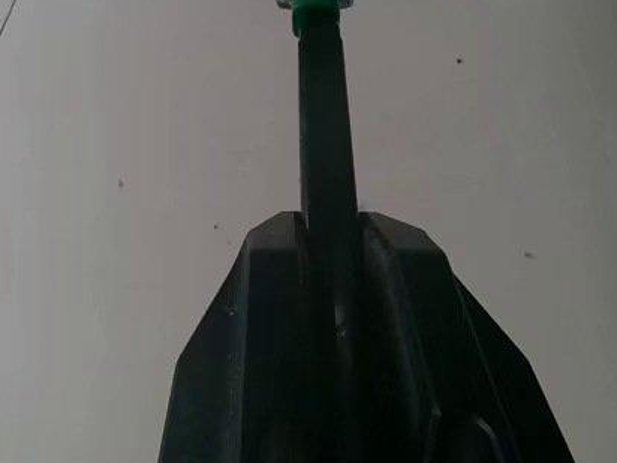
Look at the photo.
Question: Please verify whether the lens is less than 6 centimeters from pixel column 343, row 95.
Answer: no

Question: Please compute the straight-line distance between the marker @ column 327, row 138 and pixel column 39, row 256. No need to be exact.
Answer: It comes to 14 centimeters.

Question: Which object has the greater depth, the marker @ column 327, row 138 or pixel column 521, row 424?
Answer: I'd go with the marker @ column 327, row 138.

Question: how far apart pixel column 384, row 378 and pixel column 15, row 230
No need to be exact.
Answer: 17 centimeters or so.

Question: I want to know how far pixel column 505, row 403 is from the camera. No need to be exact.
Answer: Somewhere near 6 centimeters.

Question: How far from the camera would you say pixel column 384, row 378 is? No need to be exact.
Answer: Roughly 7 centimeters from the viewpoint.

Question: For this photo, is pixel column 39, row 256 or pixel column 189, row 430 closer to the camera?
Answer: pixel column 189, row 430

